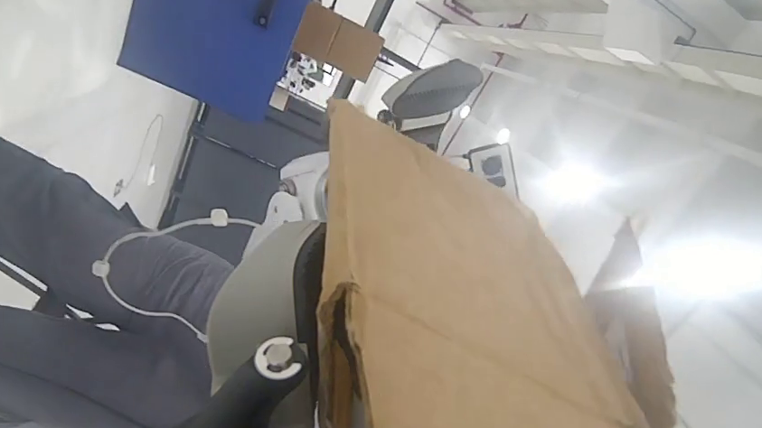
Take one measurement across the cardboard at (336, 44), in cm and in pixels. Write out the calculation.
Physical size ~ 7.8 cm
Opposite edges: (328, 64), (348, 20)
Size in the image = sqrt((348 - 328)**2 + (64 - 20)**2) = 48 px
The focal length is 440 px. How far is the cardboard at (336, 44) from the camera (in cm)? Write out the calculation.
Depth = focal length * physical size / size in the image = 440 * 7.8 / 48 = 71.5 cm
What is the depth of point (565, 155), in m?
6.089
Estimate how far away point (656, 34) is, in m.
5.233
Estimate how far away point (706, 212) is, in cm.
475.2
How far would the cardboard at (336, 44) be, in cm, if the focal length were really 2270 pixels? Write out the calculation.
Depth = focal length * physical size / size in the image = 2270 * 7.8 / 48 = 368.9 cm
